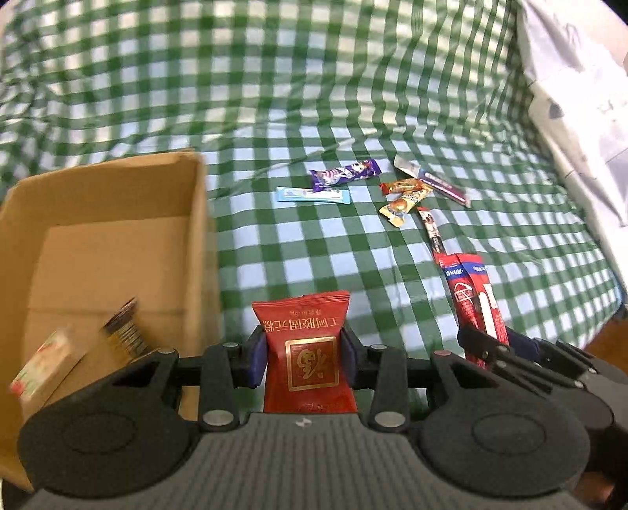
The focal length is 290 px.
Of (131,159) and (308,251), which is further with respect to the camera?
(308,251)

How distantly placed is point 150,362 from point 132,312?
0.24 meters

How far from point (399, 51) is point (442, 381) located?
2.101ft

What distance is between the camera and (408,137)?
530 millimetres

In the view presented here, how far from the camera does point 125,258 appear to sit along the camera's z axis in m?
0.31

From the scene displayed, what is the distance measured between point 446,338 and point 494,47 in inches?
29.28

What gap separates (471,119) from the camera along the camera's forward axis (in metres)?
0.58

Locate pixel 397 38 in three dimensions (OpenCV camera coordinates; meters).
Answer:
(0.190, -0.462, 0.450)

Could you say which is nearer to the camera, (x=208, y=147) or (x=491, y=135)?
(x=208, y=147)

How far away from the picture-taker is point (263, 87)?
47.7 centimetres

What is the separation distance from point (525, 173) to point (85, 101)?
0.99 m

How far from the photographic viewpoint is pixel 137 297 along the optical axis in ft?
0.96

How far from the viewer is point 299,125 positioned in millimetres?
496

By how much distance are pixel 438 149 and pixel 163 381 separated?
622mm

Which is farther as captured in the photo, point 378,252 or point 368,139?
point 368,139

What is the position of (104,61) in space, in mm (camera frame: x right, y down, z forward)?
(-376, -375, 347)

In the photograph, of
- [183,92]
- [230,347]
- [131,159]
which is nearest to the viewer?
[230,347]

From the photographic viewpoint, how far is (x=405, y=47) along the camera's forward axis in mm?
466

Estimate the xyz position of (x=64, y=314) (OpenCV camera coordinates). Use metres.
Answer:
(-0.296, 0.063, 0.263)

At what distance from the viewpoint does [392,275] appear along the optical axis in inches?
14.85

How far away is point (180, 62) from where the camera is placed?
1.336ft

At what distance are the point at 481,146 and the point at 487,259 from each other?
1.111 ft

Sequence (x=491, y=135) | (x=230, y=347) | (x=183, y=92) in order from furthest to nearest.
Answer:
1. (x=491, y=135)
2. (x=183, y=92)
3. (x=230, y=347)
